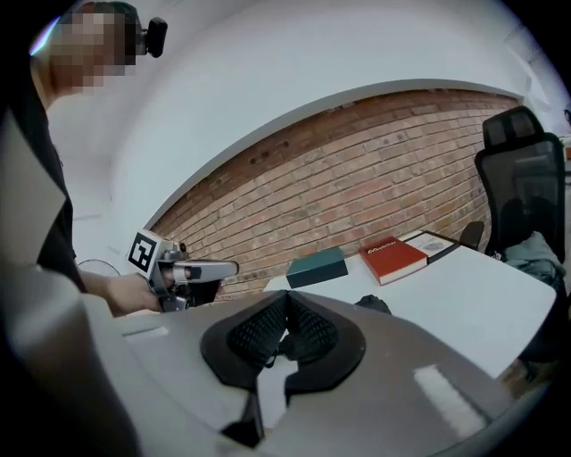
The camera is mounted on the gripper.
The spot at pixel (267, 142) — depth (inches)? The spot at pixel (267, 142) sits about 24.6 inches away.
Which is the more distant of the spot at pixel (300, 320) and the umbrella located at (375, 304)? The umbrella located at (375, 304) is further.
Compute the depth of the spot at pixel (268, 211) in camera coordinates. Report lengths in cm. I'd say 68.0 centimetres.
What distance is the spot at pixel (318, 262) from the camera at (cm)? It's roughly 53.7 centimetres from the lens.
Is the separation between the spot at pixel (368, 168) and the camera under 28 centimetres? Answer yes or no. no
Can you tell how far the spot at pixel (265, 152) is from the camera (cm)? The spot at pixel (265, 152) sits about 63.5 centimetres away.
